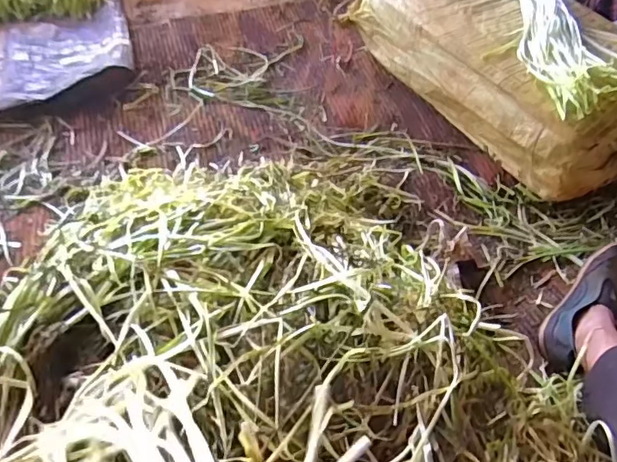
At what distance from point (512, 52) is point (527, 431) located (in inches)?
28.96

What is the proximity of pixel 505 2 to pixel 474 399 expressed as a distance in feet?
3.026

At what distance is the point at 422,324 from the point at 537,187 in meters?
0.505

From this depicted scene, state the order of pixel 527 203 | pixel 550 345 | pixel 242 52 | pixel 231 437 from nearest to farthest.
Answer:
pixel 231 437
pixel 550 345
pixel 527 203
pixel 242 52

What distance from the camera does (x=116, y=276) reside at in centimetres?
67.4

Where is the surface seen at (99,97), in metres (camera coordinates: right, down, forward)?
(-0.429, -0.283, 1.288)

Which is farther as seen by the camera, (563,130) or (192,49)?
(192,49)

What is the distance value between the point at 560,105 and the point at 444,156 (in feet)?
0.845

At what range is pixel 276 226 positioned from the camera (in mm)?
752

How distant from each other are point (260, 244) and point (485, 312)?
372 millimetres

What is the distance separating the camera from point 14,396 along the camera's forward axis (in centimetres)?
62.6

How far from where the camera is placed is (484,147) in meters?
1.072

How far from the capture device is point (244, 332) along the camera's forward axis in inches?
24.19

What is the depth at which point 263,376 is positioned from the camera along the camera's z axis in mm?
580

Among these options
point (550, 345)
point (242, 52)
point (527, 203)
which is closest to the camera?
point (550, 345)

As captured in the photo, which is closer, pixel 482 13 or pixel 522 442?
pixel 522 442

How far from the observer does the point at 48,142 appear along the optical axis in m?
1.228

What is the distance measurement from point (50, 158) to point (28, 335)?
626mm

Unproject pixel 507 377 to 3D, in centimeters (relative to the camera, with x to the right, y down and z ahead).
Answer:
(26.2, 19.5, 67.3)

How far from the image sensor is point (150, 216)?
2.530 feet

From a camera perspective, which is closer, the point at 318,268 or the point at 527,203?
the point at 318,268

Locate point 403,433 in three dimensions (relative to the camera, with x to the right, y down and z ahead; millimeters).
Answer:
(100, 213, 552)

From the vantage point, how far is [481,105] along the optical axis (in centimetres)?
100.4
